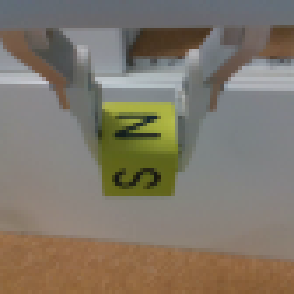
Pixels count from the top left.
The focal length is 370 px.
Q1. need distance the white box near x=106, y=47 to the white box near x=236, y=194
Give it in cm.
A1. about 22 centimetres

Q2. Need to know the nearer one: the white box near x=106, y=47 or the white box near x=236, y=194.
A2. the white box near x=106, y=47

